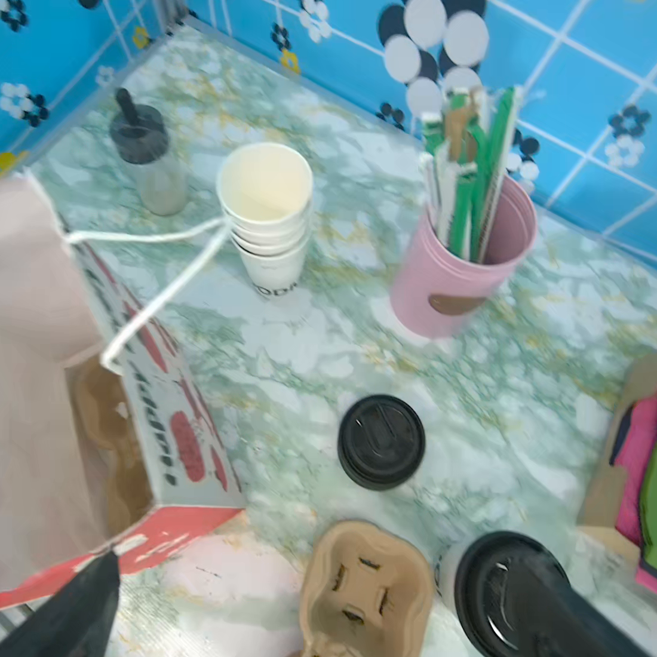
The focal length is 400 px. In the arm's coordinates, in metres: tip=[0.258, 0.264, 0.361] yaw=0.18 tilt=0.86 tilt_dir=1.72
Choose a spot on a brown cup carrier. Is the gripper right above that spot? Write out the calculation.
Brown cup carrier: pixel (369, 588)
Where the gripper would land: (296, 536)
Gap right in the picture ≈ 0.068 m
Gap up in the picture ≈ -0.041 m
Picture right, in the arm's axes = (cos(yaw), sin(yaw)) = (cos(0.18), sin(0.18)) = (0.984, 0.179)
Picture up, in the arm's axes = (-sin(yaw), cos(yaw)) = (-0.179, 0.984)
Move = gap right · picture right + gap up · picture up = 0.068 · (0.984, 0.179) + (-0.041) · (-0.179, 0.984) = (0.074, -0.028) m
Target = tip + move = (0.258, 0.264) + (0.074, -0.028) = (0.332, 0.236) m
Length of the move = √(0.074² + (-0.028)²) = 0.079 m
Lined up (within 0.02 m)? 0.079 ≥ 0.02, so no
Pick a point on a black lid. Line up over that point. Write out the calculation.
Black lid: pixel (381, 429)
Where the gripper would land: (296, 536)
Gap right in the picture ≈ 0.084 m
Gap up in the picture ≈ 0.093 m
Picture right, in the arm's axes = (cos(yaw), sin(yaw)) = (cos(0.18), sin(0.18)) = (0.984, 0.179)
Picture up, in the arm's axes = (-sin(yaw), cos(yaw)) = (-0.179, 0.984)
Move = gap right · picture right + gap up · picture up = 0.084 · (0.984, 0.179) + 0.093 · (-0.179, 0.984) = (0.066, 0.107) m
Target = tip + move = (0.258, 0.264) + (0.066, 0.107) = (0.324, 0.371) m
Length of the move = √(0.066² + 0.107²) = 0.126 m
Lined up already (within 0.02 m)? 0.126 ≥ 0.02, so no
